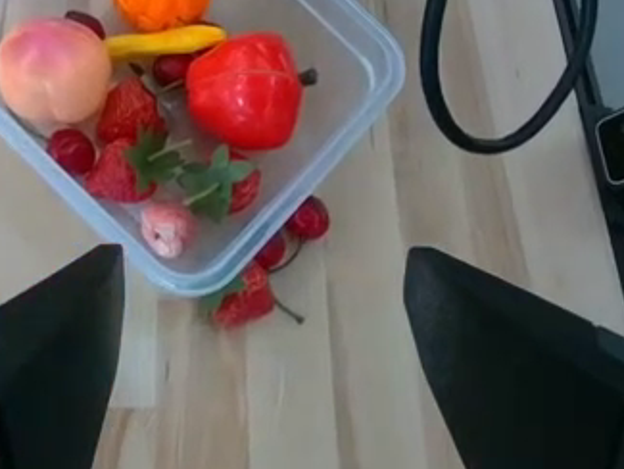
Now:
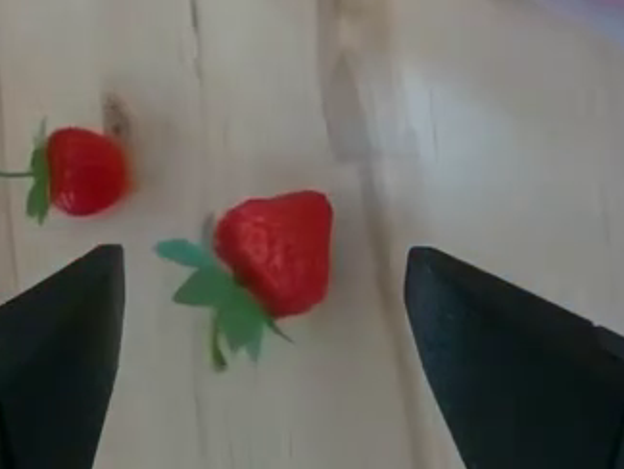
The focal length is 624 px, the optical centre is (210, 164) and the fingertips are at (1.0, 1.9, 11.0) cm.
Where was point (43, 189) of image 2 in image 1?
out of view
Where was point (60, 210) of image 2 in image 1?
out of view
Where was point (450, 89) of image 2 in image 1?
[8, 227]
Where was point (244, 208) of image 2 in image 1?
out of view
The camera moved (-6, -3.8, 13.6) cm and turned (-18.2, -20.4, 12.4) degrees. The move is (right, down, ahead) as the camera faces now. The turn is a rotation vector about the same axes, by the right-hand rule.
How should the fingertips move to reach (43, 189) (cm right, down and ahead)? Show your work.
In image 1: out of view, so can't triangulate
Estimated depth ≈ 17.1 cm
Right of the camera = (x - centre x) · depth / focal length = (43 - 210) · 17.1 / 624 = -4.6 cm
Down from the camera = (y - centre y) · depth / focal length = (189 - 164) · 17.1 / 624 = 0.7 cm
From the fingertips = (right, down, depth) - fingertips = (-4.6, 0.7, 17.1) - (1.0, 1.9, 11.0) = (-5.6, -1.2, 6.1) cm
Between the fingers? no
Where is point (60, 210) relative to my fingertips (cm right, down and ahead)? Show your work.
In image 1: out of view, so can't triangulate
Estimated depth ≈ 17.4 cm
Right of the camera = (x - centre x) · depth / focal length = (60 - 210) · 17.4 / 624 = -4.2 cm
Down from the camera = (y - centre y) · depth / focal length = (210 - 164) · 17.4 / 624 = 1.3 cm
From the fingertips = (right, down, depth) - fingertips = (-4.2, 1.3, 17.4) - (1.0, 1.9, 11.0) = (-5.2, -0.6, 6.4) cm
Between the fingers? no
